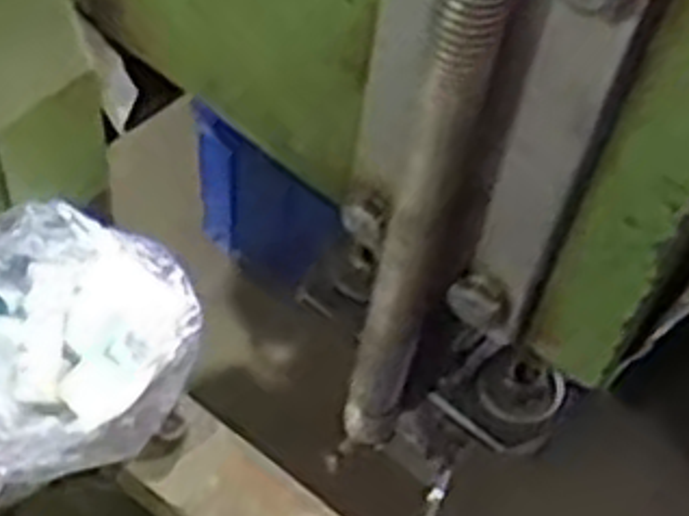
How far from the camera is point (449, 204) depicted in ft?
0.77

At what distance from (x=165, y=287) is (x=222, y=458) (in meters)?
0.08

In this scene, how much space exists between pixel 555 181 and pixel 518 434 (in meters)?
0.09

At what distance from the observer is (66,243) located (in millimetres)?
610

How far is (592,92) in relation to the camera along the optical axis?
0.20 metres

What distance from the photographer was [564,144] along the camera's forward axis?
0.22m

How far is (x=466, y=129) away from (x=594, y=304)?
49mm

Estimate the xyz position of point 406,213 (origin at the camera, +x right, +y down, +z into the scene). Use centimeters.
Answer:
(1.1, -0.8, 23.9)

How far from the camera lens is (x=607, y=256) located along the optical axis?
236 mm

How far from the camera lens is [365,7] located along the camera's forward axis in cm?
23.5

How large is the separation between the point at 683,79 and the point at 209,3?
0.11 meters

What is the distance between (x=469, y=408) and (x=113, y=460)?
32.7cm

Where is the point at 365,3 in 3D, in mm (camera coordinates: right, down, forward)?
(3, -44, 235)

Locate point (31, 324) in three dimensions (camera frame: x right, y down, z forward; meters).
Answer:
(-0.148, 0.031, 0.625)

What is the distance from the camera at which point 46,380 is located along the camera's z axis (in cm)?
61.4

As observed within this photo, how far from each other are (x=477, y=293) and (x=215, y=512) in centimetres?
36.5

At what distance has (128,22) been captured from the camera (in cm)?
29.9

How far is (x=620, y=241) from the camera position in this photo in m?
0.23
